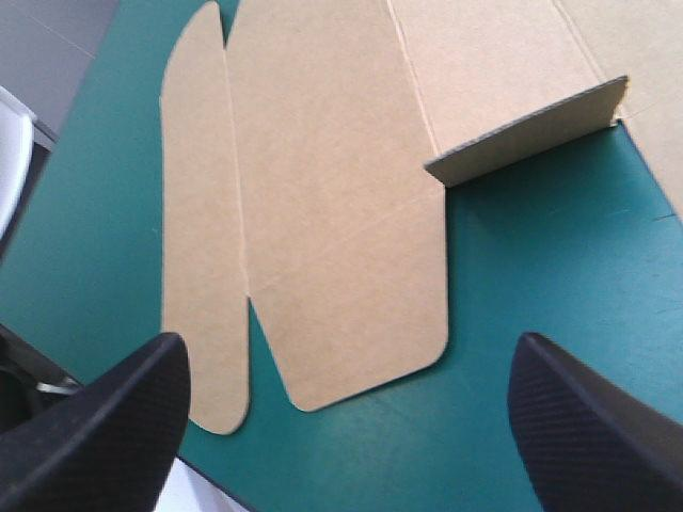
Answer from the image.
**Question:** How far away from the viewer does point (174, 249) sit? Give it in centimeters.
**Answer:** The camera is 46.9 cm from point (174, 249).

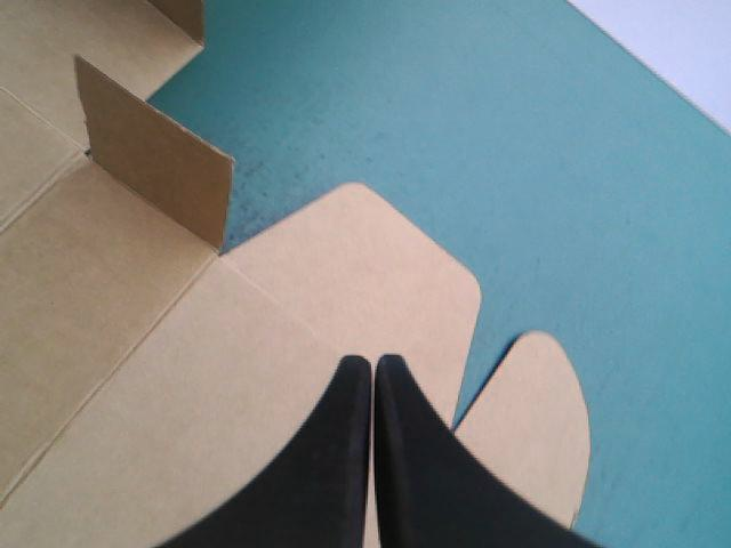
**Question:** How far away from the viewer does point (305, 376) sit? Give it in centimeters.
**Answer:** The camera is 34.0 cm from point (305, 376).

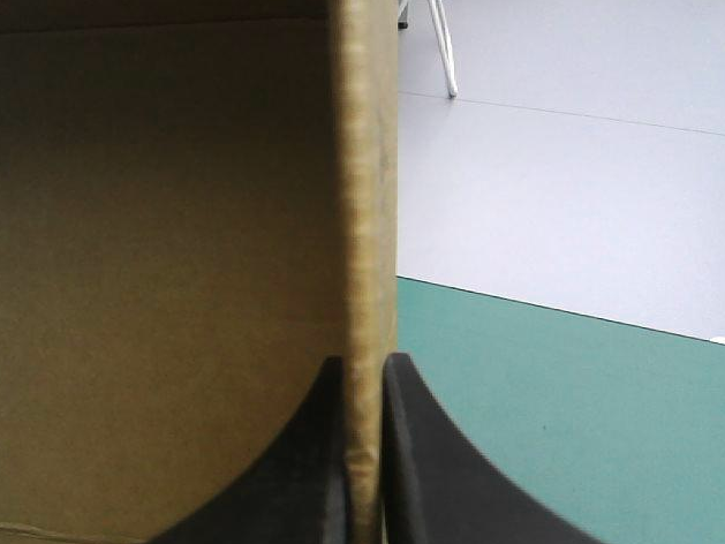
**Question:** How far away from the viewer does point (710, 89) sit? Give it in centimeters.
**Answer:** The camera is 247.5 cm from point (710, 89).

